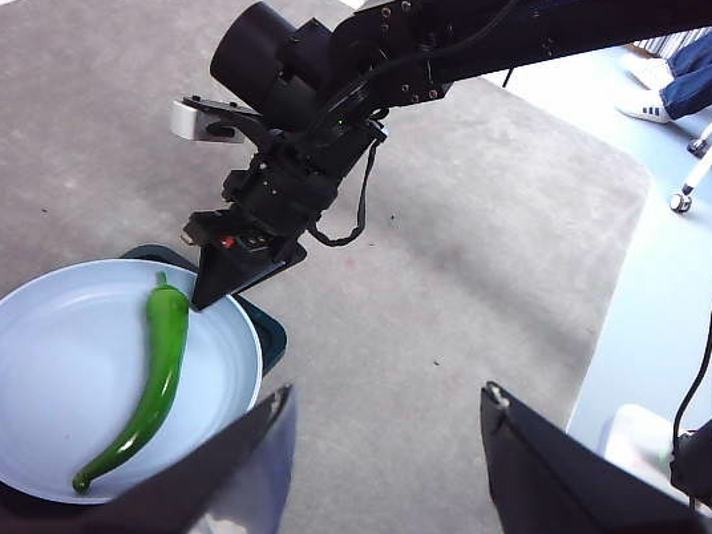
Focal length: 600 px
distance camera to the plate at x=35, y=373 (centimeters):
45
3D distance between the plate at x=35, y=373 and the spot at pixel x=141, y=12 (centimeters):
53
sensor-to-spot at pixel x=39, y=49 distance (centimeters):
70
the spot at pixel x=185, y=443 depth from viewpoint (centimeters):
44
